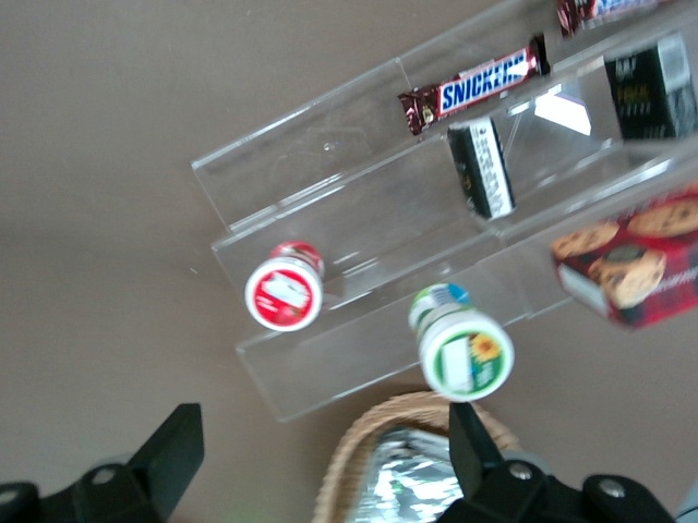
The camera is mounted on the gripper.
is the spot at pixel (561,129) behind the spot at pixel (410,380) depth-wise
Write 1 for yes and 0 for no. 0
Where along the depth axis is the spot at pixel (429,234), counting from the camera? Measure in centimetres. Tell me briefly. 44.8 centimetres.
Give me the depth of the spot at pixel (100,121). Measure in centimetres. Answer in a sentence. I'd estimate 43.7 centimetres.
So how far is the spot at pixel (561,129) from the spot at pixel (100,121)? Measure in centimetres. Tell me briefly. ~47.8 centimetres
I want to know how far the spot at pixel (338,242) is from the camera. Measure in centimetres. Tell me briefly. About 45.4 centimetres.
What's the camera's distance to the spot at pixel (502,21)? Measure in centimetres. Answer in a sentence. That's 41.6 centimetres.
